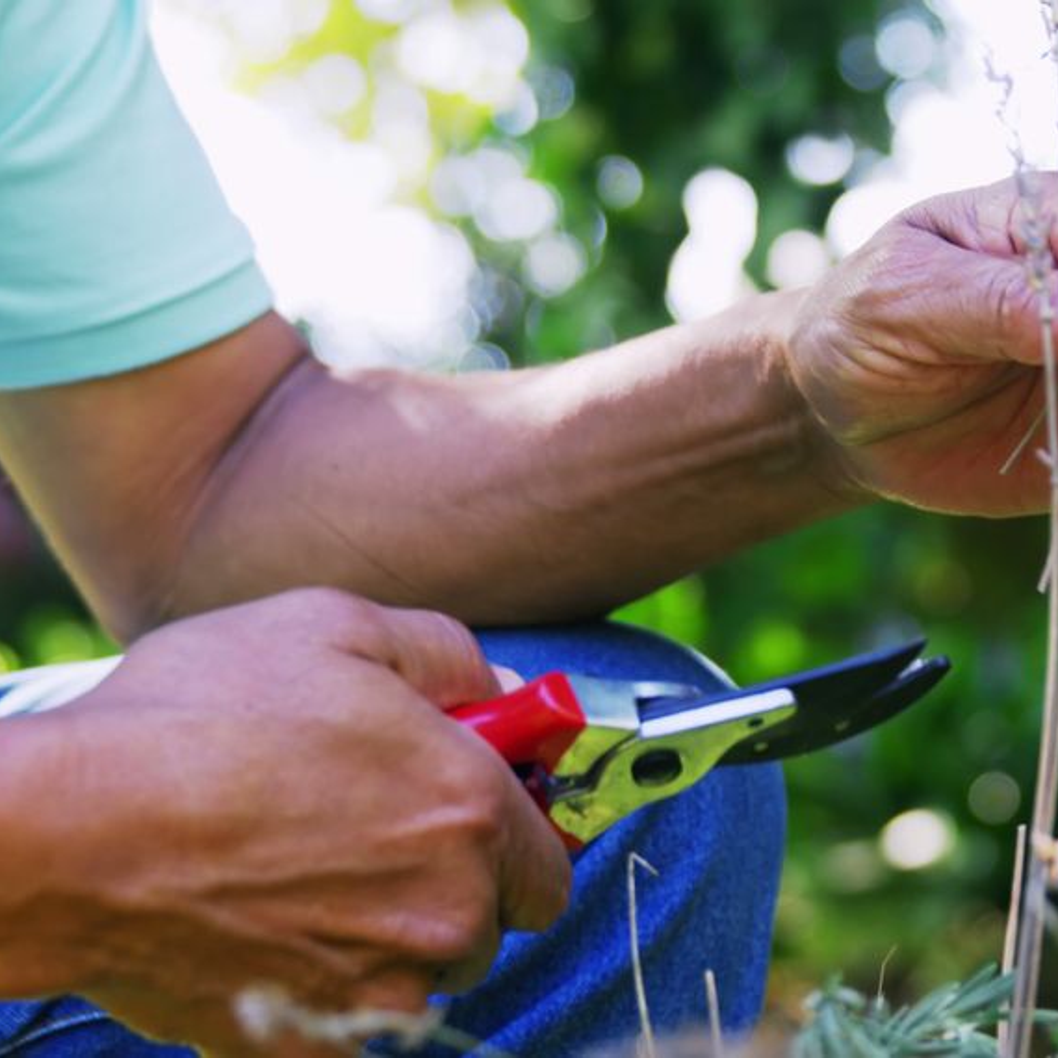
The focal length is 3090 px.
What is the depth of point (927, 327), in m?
0.771
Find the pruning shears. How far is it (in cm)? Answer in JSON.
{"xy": [682, 728], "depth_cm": 78.3}
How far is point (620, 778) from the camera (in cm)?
79.7
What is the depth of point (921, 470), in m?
0.841
